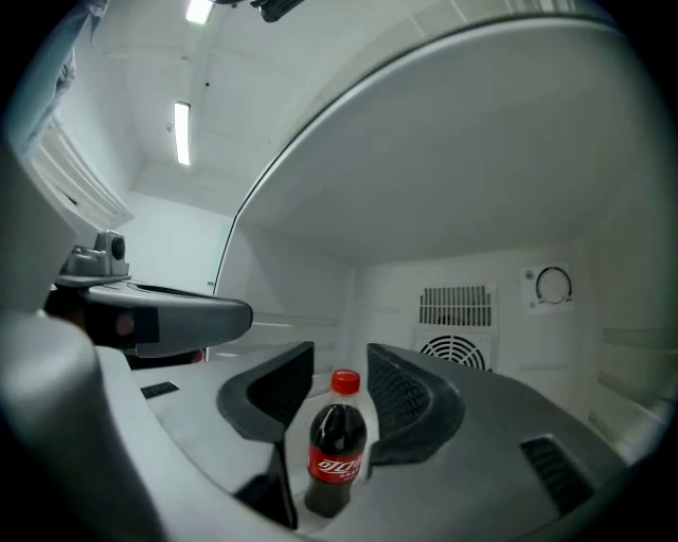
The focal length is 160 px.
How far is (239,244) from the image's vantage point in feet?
0.60

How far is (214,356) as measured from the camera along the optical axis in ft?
0.45
